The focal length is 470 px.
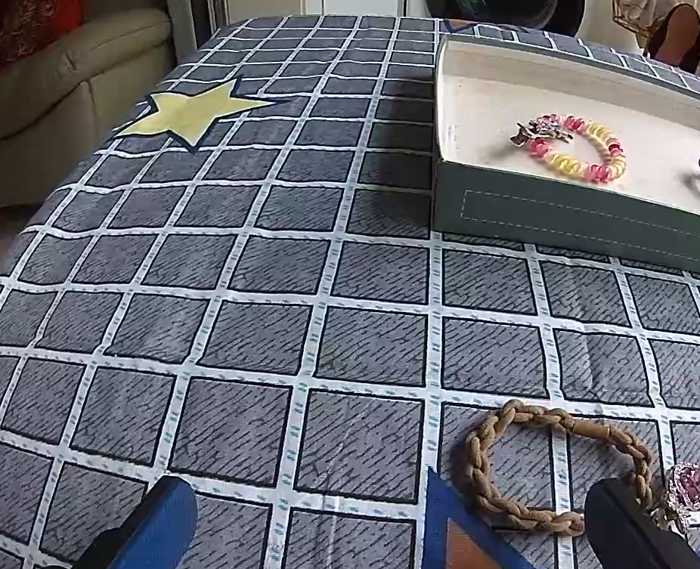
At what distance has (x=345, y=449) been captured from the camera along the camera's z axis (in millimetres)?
136

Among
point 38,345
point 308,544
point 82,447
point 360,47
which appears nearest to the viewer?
point 308,544

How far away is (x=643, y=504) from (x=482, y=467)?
5.5 centimetres

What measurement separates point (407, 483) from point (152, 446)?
0.084 meters

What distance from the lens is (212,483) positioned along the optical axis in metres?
0.129

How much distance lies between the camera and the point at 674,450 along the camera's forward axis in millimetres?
126

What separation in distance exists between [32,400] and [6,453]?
2.4 cm

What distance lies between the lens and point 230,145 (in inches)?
10.69

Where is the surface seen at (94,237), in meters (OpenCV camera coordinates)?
(-0.134, -0.028, 0.219)

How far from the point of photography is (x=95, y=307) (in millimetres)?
184

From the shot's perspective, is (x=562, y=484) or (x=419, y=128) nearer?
(x=562, y=484)

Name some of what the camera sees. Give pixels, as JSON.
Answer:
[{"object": "braided tan bracelet", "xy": [549, 468]}, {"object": "pink-and-yellow coil bracelet", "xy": [574, 151]}]

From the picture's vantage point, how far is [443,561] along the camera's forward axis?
11.0cm

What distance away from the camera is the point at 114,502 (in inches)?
4.89

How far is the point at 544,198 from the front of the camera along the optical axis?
17.9cm

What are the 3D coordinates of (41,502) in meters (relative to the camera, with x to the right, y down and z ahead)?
(-0.110, 0.070, 0.123)

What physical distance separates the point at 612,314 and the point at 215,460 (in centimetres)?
16.1

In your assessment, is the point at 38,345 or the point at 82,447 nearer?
the point at 82,447
